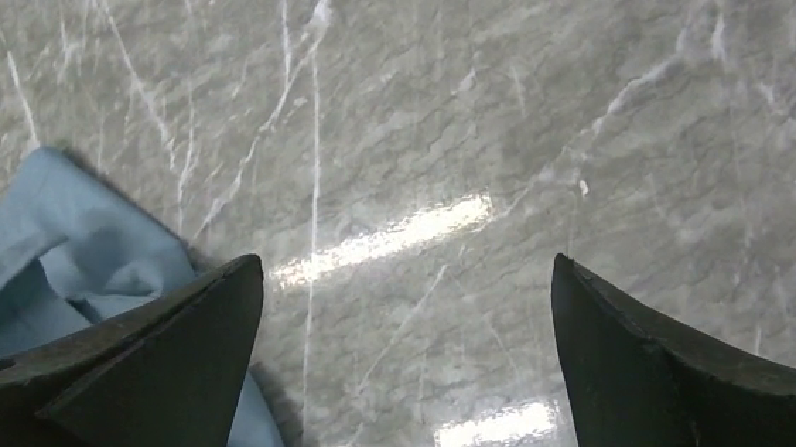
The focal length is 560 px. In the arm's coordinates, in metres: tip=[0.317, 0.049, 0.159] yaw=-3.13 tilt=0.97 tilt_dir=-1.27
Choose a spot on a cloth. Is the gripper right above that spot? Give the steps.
Cloth: pixel (65, 256)
Where the gripper would land: (528, 247)
Offset right in the picture ≈ -0.319 m
Offset up in the picture ≈ -0.011 m
Picture right, in the arm's axes = (cos(yaw), sin(yaw)) = (cos(-3.13), sin(-3.13)) = (-1.000, -0.012)
Picture up, in the arm's axes = (-sin(yaw), cos(yaw)) = (0.012, -1.000)
Move = offset right × picture right + offset up × picture up = -0.319 × (-1.000, -0.012) + (-0.011) × (0.012, -1.000) = (0.319, 0.015) m
Goal = tip + move = (0.317, 0.049) + (0.319, 0.015) = (0.636, 0.064) m
Length of the move = √(0.319² + 0.015²) = 0.319 m
Lined up (within 0.02 m)? 0.319 ≥ 0.02, so no
